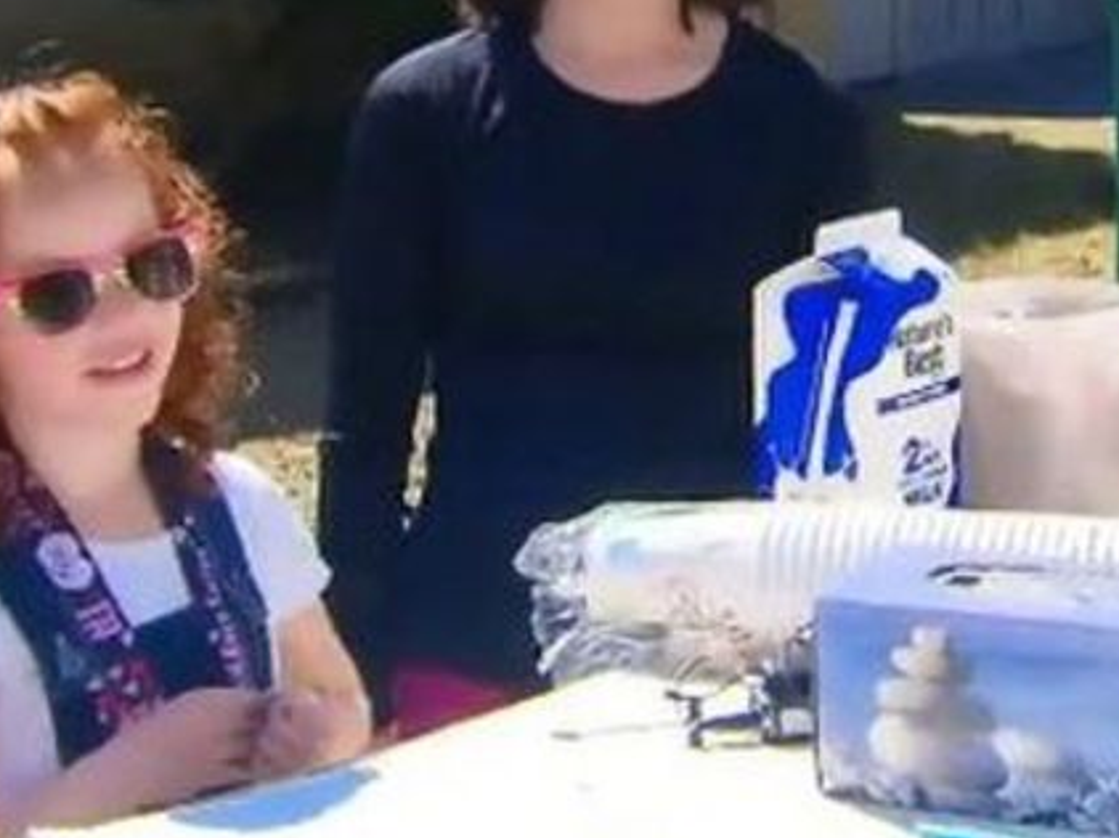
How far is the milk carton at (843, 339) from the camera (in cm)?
205.1
